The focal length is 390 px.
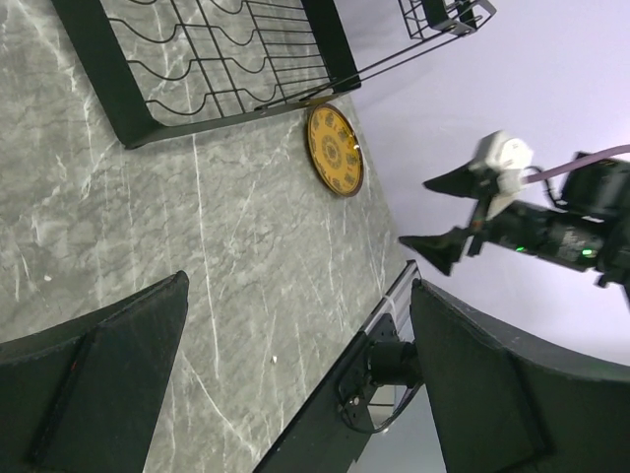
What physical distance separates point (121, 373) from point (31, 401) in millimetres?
32

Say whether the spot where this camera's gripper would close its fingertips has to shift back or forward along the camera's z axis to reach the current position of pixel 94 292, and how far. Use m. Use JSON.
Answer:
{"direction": "forward", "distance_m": 0.147}

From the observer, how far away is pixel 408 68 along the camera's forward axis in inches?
26.93

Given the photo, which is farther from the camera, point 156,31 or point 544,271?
point 544,271

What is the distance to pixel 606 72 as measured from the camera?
1.847ft

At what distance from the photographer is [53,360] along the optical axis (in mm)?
73

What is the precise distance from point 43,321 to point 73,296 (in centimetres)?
2.5

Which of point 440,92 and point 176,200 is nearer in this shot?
point 176,200

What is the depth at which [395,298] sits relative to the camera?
2.336ft

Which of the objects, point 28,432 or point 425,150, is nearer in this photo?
point 28,432

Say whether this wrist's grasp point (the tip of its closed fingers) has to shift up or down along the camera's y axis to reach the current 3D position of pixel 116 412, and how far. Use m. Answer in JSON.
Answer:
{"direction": "down", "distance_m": 0.026}

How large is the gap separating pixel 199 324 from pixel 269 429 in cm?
14.4

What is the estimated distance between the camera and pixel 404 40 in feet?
2.205

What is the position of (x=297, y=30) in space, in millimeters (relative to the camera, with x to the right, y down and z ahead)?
(-24, -313, 575)

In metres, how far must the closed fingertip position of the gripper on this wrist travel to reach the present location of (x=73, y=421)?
0.085

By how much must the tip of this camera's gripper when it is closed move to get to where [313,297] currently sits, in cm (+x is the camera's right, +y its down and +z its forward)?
(0.6, 6.0, 36.6)

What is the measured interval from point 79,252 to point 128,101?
0.396 feet

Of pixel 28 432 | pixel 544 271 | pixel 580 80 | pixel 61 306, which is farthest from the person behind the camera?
pixel 544 271

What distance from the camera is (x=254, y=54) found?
47.7cm

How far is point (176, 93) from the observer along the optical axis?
0.376 meters

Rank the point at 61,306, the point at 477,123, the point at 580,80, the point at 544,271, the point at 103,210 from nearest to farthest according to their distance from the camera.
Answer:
the point at 61,306 < the point at 103,210 < the point at 580,80 < the point at 477,123 < the point at 544,271

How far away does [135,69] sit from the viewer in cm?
34.3

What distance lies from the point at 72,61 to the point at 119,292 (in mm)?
193

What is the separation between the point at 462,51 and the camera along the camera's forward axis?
63.7cm

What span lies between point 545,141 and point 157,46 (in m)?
0.594

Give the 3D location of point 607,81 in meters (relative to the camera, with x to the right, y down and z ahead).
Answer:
(0.437, -0.234, 0.566)

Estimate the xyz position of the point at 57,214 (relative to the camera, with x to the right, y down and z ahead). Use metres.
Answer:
(-0.191, -0.018, 0.284)
